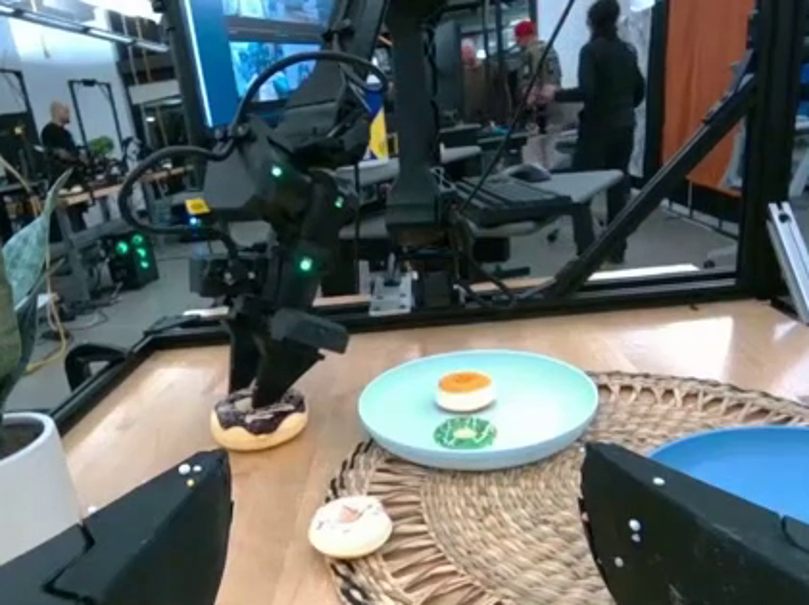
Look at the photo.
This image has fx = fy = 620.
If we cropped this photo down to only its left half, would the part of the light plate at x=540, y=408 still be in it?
no
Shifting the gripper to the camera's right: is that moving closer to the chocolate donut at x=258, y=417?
no
